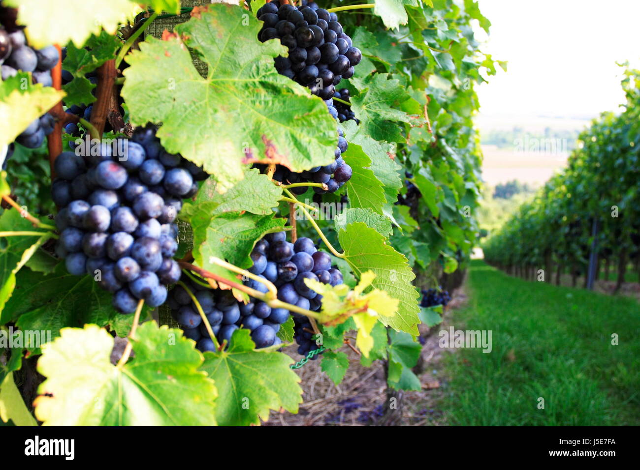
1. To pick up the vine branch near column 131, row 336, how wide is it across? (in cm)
roughly 0.3 cm
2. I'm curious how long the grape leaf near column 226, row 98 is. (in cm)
16.3 cm or so.
